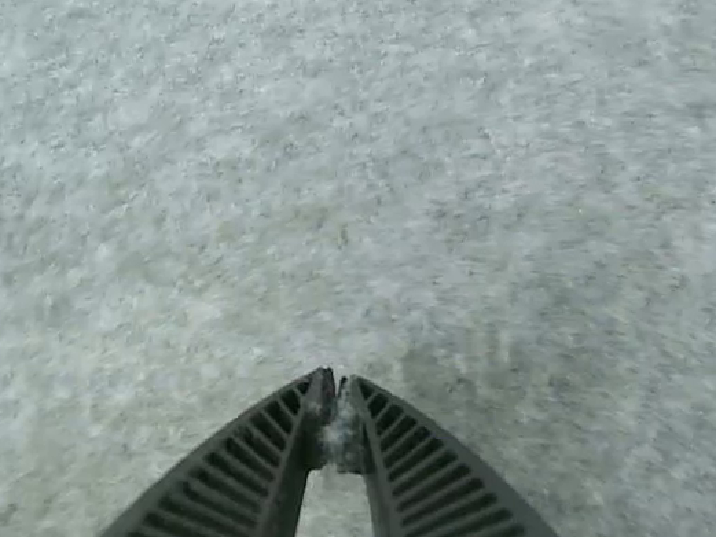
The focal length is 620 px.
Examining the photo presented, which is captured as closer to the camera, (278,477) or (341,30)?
(278,477)

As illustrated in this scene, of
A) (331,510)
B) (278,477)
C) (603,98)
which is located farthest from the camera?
(603,98)

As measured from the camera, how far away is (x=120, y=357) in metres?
0.20

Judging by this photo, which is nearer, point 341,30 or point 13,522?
point 13,522

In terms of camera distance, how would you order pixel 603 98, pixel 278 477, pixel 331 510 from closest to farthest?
pixel 278 477
pixel 331 510
pixel 603 98

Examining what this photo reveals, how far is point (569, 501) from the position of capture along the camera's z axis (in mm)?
167

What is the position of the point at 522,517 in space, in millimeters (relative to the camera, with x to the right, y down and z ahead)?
(24, 36, 88)

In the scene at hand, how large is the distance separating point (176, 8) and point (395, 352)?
7.26 inches

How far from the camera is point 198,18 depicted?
0.889 ft

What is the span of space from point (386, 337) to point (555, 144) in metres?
0.10

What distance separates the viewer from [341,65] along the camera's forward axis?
25.1 cm

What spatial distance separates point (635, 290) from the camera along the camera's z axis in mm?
194

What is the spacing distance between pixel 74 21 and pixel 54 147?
7.0cm

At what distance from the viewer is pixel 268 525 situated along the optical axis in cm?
9.3

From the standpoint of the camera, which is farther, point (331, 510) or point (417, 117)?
point (417, 117)

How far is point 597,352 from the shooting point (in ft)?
0.61

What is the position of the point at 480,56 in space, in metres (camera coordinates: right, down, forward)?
(0.049, -0.084, 0.247)

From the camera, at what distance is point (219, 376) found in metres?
0.19

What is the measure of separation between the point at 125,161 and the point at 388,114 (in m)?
0.10

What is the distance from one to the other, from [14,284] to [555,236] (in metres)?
0.18

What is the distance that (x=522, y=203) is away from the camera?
0.21m

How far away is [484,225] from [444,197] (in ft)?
0.06

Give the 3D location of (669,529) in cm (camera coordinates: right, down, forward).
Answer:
(8.4, 7.0, 16.2)
